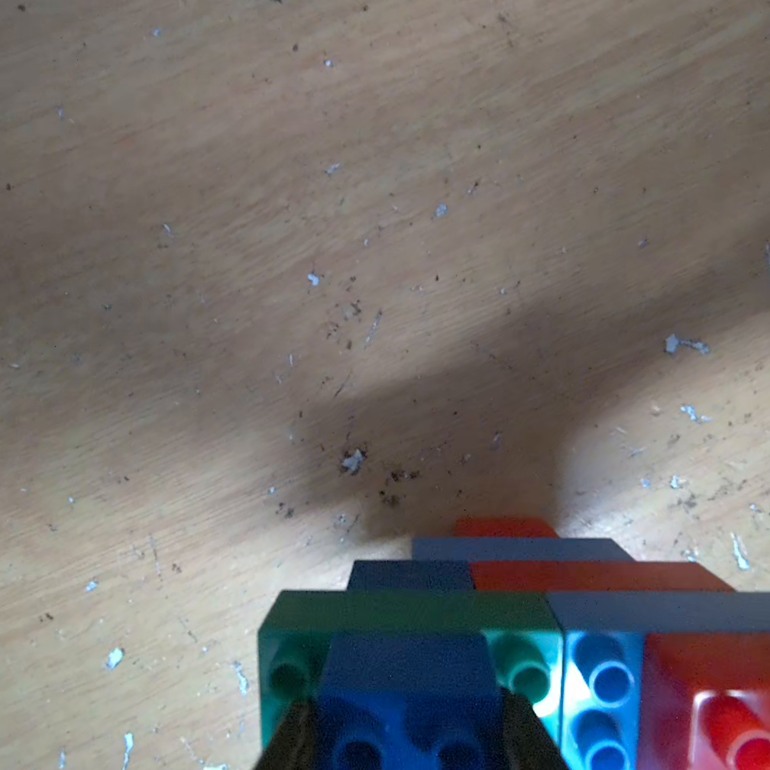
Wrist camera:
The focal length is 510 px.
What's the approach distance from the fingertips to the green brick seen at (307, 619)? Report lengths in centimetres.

Projected onto the approach axis, the distance from the fingertips to the green brick seen at (307, 619) comes to 1.2 centimetres.

